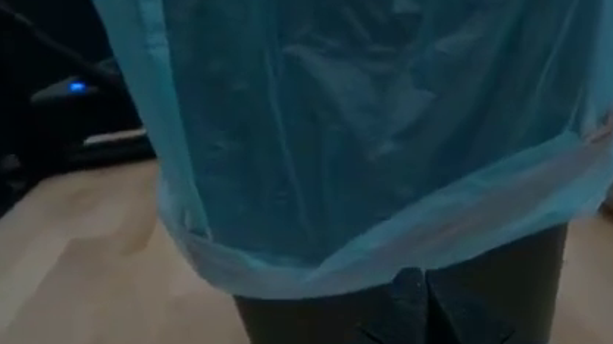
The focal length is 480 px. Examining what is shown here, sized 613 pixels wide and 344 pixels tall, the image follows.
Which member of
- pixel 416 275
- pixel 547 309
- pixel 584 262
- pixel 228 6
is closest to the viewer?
pixel 416 275

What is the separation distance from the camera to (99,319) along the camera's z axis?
384 millimetres

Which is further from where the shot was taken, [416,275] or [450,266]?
[450,266]

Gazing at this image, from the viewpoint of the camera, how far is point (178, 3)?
183 millimetres

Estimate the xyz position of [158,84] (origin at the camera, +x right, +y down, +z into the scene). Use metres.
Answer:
(-0.057, -0.034, 0.199)

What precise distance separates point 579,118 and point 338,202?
0.112 meters

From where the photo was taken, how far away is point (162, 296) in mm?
400

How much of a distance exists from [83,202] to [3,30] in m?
0.239

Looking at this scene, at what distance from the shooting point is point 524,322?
246 mm

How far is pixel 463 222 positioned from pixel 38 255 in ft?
1.470

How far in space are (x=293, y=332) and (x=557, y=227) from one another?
0.151m

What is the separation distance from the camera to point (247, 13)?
18.1 centimetres

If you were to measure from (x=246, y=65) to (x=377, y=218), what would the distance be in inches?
3.35

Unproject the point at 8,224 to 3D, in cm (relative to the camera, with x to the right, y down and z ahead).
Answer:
(-33.7, 6.2, 58.6)

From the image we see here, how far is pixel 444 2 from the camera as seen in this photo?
17.7 centimetres

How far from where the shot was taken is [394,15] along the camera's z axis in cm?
17.9

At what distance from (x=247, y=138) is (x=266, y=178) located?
0.019 meters

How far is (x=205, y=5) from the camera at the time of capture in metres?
0.182

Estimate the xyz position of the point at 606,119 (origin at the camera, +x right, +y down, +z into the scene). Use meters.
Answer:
(0.134, -0.024, 0.197)

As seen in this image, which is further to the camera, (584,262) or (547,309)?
(584,262)

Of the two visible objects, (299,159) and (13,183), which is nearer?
(299,159)

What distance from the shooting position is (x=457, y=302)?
8.0 cm

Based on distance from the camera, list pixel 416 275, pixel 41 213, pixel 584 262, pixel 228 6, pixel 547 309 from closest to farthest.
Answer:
pixel 416 275, pixel 228 6, pixel 547 309, pixel 584 262, pixel 41 213
